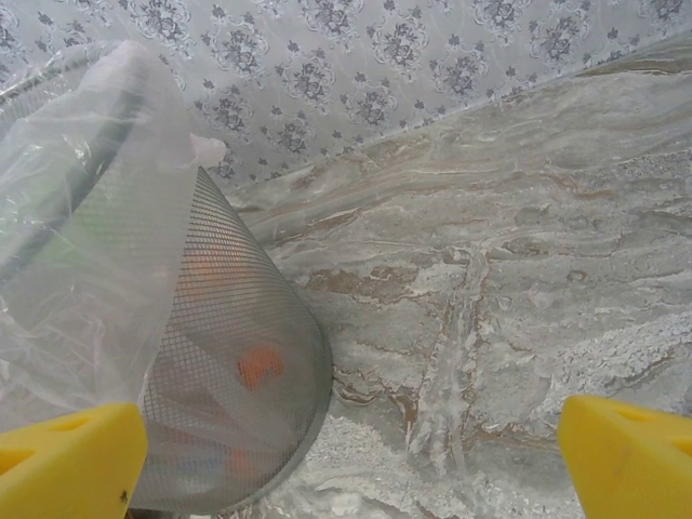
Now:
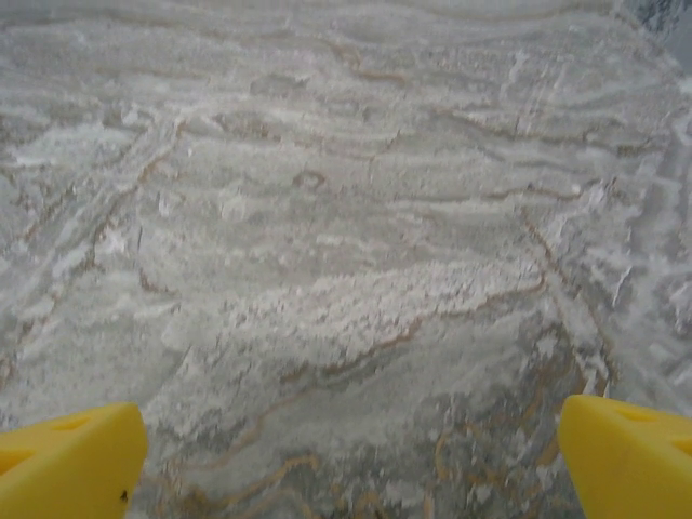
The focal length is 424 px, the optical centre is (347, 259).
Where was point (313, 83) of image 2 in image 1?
[552, 209]
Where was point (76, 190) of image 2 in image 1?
[452, 304]
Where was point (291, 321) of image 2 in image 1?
[598, 357]
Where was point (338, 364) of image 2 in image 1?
[633, 375]
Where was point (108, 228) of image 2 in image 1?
[480, 321]
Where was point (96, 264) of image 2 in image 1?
[484, 340]
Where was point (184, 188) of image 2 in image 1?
[507, 293]
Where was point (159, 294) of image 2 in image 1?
[523, 351]
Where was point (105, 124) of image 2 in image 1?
[446, 262]
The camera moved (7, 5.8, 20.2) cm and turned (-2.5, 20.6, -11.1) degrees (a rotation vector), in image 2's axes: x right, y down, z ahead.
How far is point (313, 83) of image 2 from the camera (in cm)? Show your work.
Match in image 1: (552, 209)
Lens distortion: small
Corrected for the turn = (552, 209) rotated by (2.5, -20.6, 11.1) degrees = (394, 219)
Disparity in y = 219 − 83 = 136 px
Pixels from centre = 219 − 259 = -40 px
Depth = (focal length × move down − pixels from centre × move ahead) ÷ disparity = (424 × 5.8 − (-40) × 20.2) ÷ 136 = (2459.2 − (-808)) ÷ 136 = 3267.2 ÷ 136 = 24.0 cm
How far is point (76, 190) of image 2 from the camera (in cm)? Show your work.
Match in image 1: (452, 304)
Lens distortion: small
Corrected for the turn = (452, 304) rotated by (2.5, -20.6, 11.1) degrees = (289, 289)
Disparity in x = 289 − 76 = 213 px
Pixels from centre = 289 − 347 = -58 px
Depth = (focal length × move right − pixels from centre × move ahead) ÷ disparity = (424 × 7 − (-58) × 20.2) ÷ 213 = (2968 − (-1171.6)) ÷ 213 = 4139.6 ÷ 213 = 19.4 cm
